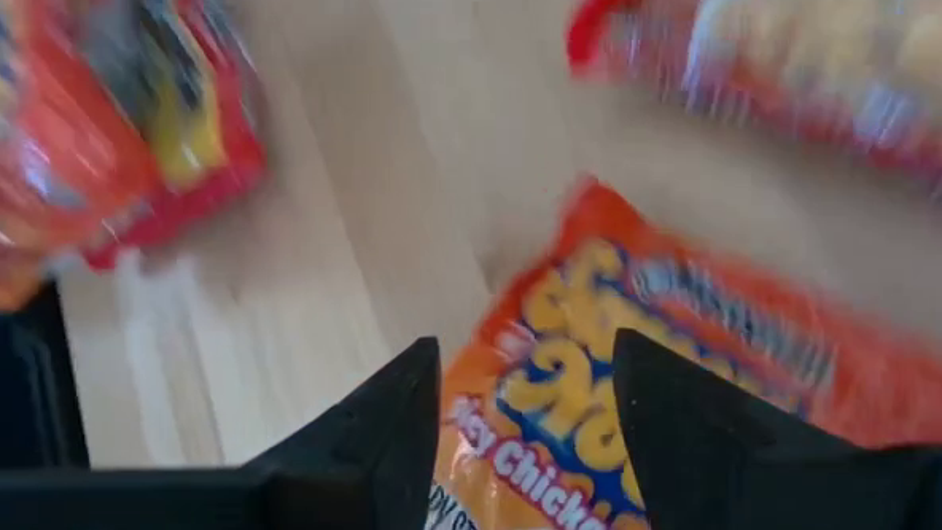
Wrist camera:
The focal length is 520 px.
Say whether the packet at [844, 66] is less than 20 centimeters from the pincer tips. Yes.
